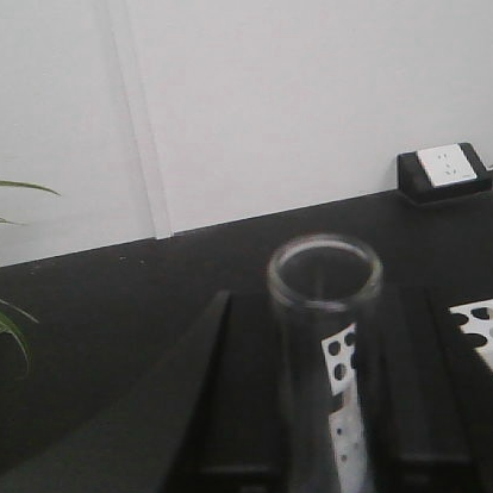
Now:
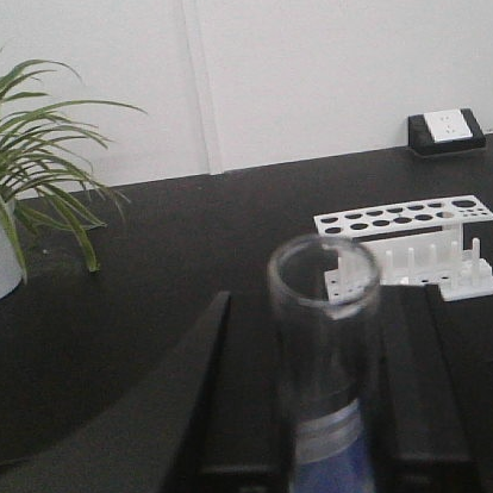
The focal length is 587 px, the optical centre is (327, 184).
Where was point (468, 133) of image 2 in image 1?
[472, 174]
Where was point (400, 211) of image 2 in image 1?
hidden
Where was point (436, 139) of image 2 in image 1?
[435, 184]
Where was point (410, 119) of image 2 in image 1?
[400, 158]
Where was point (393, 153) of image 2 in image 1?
[381, 199]
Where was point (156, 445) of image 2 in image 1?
on the gripper
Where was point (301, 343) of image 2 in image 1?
on the gripper
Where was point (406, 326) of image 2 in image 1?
on the gripper
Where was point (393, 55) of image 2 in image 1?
[379, 82]
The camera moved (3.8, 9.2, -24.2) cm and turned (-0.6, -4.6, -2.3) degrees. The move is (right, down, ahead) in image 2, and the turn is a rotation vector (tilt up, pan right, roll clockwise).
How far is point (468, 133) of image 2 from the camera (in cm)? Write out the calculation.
In image 1: (472, 174)
Lens distortion: small
Corrected for the turn = (472, 174) rotated by (0.6, 4.6, 2.3) degrees = (524, 174)
Shift in x = 524 - 468 = 56 px
Pixels from centre = 524 - 327 = 197 px
Depth = (focal length * move right - pixels from centre * move ahead) / shift = (587 * 3.8 - 197 * (-24.2)) / 56 = (2230.6 - (-4767.4)) / 56 = 6998 / 56 = 125.0 cm
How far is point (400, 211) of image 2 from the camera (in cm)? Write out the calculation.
In image 1: hidden, so can't triangulate
Estimated depth ~ 76.7 cm
